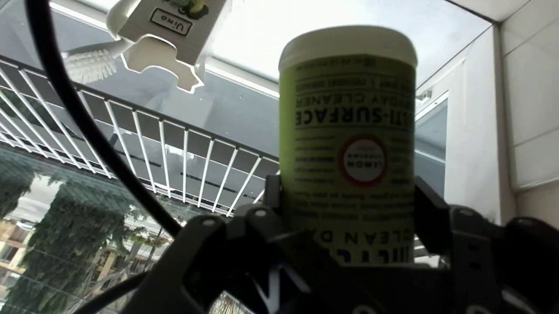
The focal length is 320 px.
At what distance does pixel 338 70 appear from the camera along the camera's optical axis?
130 mm

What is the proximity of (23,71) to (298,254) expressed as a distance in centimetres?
32.5

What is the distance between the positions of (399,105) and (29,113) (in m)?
0.425

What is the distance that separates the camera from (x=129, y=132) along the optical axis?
0.351 meters

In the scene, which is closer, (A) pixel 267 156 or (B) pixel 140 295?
(B) pixel 140 295

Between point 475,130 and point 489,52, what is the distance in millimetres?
123

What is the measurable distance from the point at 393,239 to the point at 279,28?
53.5 cm

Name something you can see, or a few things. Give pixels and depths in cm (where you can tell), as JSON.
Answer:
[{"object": "black cable", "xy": [94, 131]}, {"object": "wire shelf", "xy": [185, 162]}, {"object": "yellow bottle", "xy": [347, 131], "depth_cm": 12.9}, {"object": "brush", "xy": [89, 66], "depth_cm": 41.3}, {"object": "windowsill", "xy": [437, 39], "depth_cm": 53.0}, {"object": "jug", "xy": [188, 41], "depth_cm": 47.3}]

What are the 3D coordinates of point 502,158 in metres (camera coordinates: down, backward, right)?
(0.000, -0.404, 0.277)

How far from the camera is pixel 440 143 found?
2.040ft

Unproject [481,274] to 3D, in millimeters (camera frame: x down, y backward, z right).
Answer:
(30, -83, 51)

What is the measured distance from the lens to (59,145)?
0.456m

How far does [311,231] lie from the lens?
0.430 feet

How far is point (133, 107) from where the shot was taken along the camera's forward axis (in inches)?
11.76

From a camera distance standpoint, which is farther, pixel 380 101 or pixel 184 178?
pixel 184 178

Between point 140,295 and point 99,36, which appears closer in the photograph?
point 140,295

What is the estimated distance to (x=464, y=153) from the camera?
462mm

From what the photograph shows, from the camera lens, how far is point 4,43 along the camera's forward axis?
0.678m
